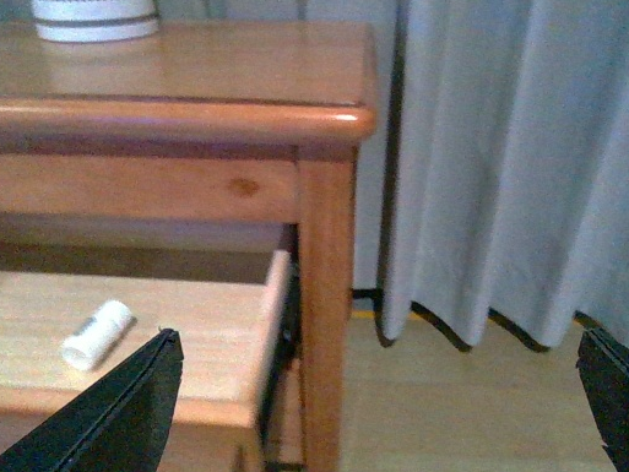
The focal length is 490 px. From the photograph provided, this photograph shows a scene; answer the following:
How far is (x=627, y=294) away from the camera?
75.3 cm

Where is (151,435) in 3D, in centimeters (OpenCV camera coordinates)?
(-3.0, 3.6, 9.0)

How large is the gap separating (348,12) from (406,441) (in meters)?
0.60

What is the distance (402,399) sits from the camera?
76.3cm

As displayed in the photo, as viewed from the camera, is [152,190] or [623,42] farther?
[623,42]

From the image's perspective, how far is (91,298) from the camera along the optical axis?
46.1 cm

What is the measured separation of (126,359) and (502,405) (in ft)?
2.54

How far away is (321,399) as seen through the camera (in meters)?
0.46

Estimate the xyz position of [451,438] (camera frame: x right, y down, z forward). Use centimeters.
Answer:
(20.0, 29.5, 69.7)

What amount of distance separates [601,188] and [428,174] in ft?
0.76

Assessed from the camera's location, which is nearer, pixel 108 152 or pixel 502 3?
pixel 108 152

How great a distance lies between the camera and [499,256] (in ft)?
2.61

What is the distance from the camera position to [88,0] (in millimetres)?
539

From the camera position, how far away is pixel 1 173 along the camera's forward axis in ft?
1.19

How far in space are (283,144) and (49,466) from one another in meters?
0.28

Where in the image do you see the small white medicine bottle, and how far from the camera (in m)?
(98, 334), 0.390 m

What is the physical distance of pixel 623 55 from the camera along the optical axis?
573 mm

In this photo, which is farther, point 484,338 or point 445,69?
point 484,338
